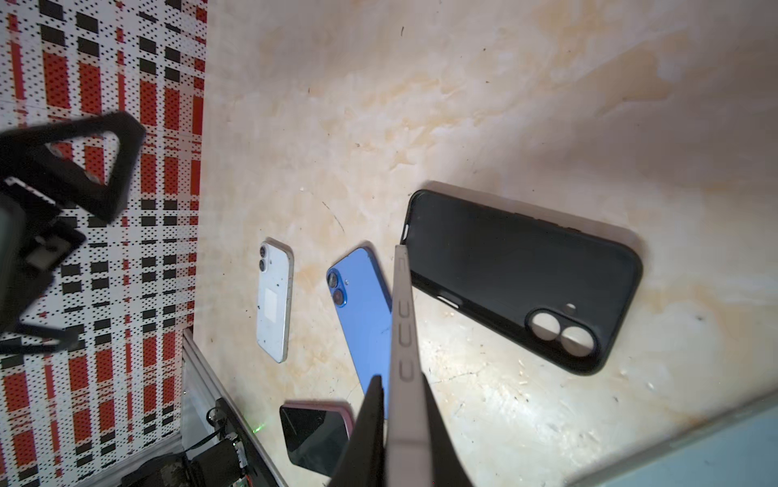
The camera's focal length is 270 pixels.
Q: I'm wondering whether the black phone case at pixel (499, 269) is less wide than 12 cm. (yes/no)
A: Yes.
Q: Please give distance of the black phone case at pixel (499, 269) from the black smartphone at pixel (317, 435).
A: 28.8 cm.
